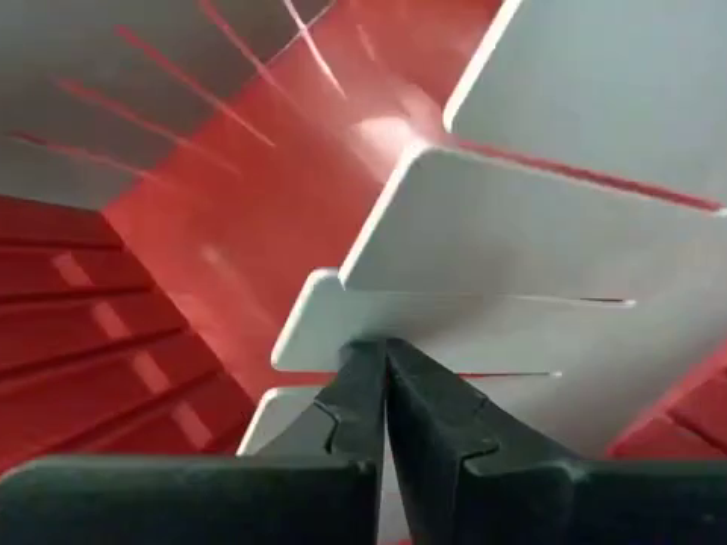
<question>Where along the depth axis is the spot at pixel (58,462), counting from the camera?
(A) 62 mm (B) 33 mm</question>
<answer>(B) 33 mm</answer>
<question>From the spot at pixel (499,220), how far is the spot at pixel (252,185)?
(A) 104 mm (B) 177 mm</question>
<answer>(B) 177 mm</answer>
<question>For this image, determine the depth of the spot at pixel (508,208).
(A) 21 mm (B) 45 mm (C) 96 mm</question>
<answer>(C) 96 mm</answer>
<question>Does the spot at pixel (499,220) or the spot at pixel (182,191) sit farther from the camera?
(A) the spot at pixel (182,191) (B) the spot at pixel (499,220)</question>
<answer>(A) the spot at pixel (182,191)</answer>
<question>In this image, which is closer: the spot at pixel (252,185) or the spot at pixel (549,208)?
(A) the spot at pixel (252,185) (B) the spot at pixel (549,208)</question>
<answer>(B) the spot at pixel (549,208)</answer>
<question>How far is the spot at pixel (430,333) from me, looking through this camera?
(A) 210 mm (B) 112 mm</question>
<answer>(B) 112 mm</answer>
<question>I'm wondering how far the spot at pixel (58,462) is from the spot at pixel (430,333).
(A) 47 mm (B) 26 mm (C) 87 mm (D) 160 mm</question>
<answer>(C) 87 mm</answer>
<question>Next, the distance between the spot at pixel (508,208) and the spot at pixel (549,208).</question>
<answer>11 mm</answer>
